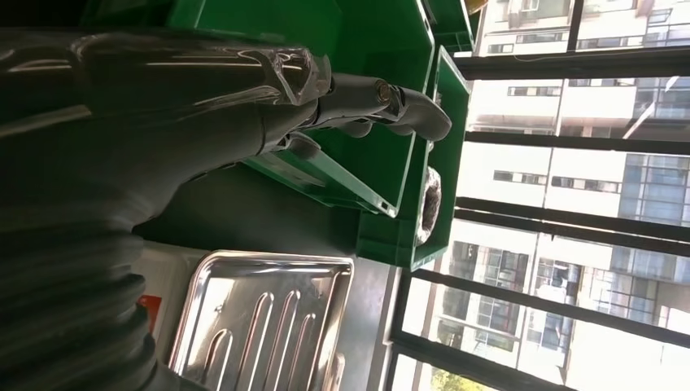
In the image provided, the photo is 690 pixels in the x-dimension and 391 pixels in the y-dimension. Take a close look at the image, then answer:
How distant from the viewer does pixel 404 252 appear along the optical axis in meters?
0.525

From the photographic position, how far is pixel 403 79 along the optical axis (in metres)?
0.478

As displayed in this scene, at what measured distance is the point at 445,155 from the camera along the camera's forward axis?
2.283 ft
